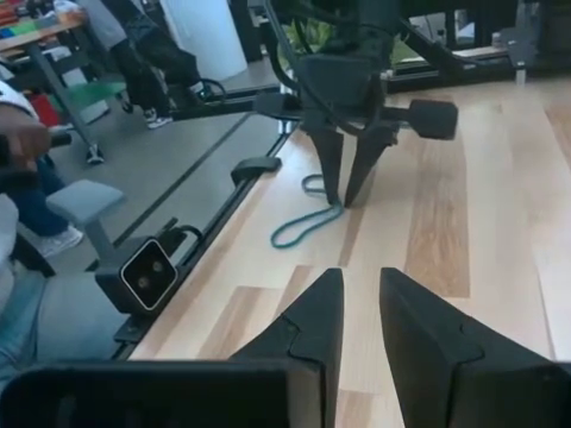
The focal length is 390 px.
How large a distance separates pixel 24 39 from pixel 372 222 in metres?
3.135

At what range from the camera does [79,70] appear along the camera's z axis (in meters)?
3.482

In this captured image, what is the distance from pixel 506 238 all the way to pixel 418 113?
12.6 cm

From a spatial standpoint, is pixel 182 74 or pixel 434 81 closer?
pixel 434 81

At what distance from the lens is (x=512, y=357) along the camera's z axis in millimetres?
57

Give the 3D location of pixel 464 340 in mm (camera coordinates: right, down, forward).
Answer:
(31, 22, 63)

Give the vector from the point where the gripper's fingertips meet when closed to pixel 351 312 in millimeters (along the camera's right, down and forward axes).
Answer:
(24, 48, 156)

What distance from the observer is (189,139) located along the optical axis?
3.102 m

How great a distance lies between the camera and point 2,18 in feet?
9.406

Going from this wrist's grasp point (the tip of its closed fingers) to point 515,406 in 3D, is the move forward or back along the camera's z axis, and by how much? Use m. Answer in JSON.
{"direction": "back", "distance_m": 0.065}

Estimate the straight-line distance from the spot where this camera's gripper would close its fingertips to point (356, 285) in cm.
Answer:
18.0

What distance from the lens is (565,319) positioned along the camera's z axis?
212 mm

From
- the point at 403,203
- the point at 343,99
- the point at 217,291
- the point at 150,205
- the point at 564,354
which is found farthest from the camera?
the point at 150,205

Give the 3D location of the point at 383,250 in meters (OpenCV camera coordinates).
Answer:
(0.079, 0.029, 0.304)

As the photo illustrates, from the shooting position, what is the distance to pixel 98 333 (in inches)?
26.27

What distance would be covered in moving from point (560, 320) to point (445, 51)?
1.419 ft

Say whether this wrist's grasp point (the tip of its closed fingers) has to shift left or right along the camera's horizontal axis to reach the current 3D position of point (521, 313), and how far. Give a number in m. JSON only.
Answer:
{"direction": "right", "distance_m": 0.123}

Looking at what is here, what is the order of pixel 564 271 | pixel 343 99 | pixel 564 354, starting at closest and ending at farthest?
pixel 564 354 → pixel 564 271 → pixel 343 99

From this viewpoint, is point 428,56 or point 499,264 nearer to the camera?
point 499,264

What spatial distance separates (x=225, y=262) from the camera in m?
0.350

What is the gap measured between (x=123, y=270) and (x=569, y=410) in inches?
11.48

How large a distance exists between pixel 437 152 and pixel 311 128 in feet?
0.476

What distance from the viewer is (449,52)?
0.527 meters

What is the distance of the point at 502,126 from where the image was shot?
0.412 m

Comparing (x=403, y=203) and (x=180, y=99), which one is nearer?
(x=403, y=203)

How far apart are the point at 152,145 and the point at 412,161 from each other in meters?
3.077

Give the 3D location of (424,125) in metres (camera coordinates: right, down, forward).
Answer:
(0.118, -0.076, 0.322)
